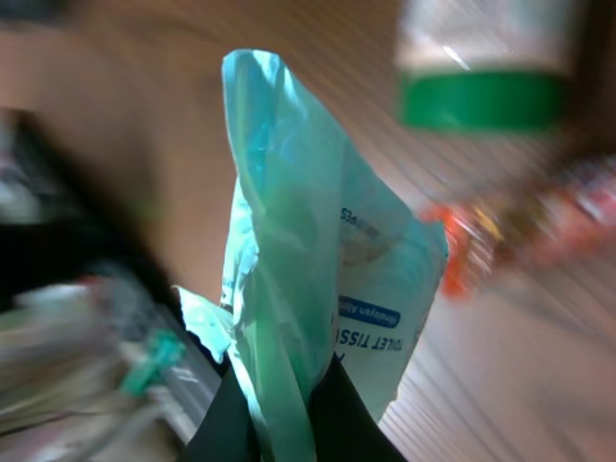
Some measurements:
Does point <153, 371> fall at a range of less than 200 millimeters from the camera?
a: Yes b: No
b
For this image, is point <21, 190> less than 200 millimeters away from the camera?
a: Yes b: No
b
does point <75, 239> sit closer to the lens than point <558, 294> does
a: No b: Yes
a
At what distance from the camera does point <397, 44> appear?
a: 1061 millimeters b: 509 millimeters c: 245 millimeters
c
Give the depth of point <130, 46> relative to the camera.
a: 357 millimeters b: 646 millimeters
a
how far point <476, 395> from point <130, 46>
a: 549 millimeters b: 381 millimeters c: 264 millimeters d: 792 millimeters
b
